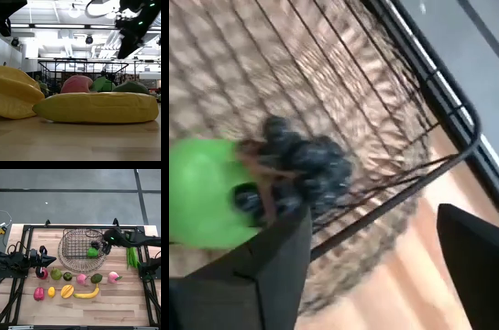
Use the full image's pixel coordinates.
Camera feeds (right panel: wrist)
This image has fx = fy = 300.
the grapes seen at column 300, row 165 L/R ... Left.
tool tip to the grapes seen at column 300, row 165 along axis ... 4.1 in.
